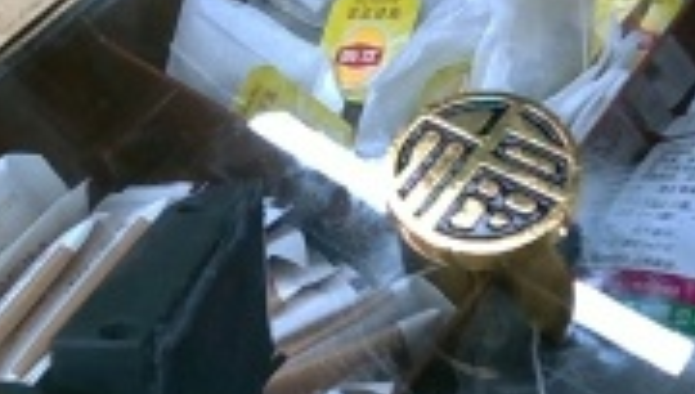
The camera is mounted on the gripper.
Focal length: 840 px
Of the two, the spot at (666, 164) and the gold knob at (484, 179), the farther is the spot at (666, 164).
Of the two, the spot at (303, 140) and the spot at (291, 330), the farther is the spot at (303, 140).
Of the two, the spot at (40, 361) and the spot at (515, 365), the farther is the spot at (40, 361).
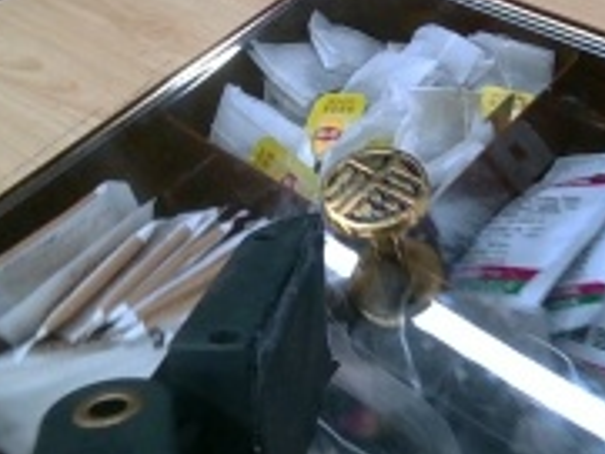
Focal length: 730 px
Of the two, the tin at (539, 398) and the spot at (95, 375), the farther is the spot at (95, 375).
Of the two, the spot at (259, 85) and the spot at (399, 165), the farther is the spot at (259, 85).
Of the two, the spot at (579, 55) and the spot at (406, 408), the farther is the spot at (579, 55).
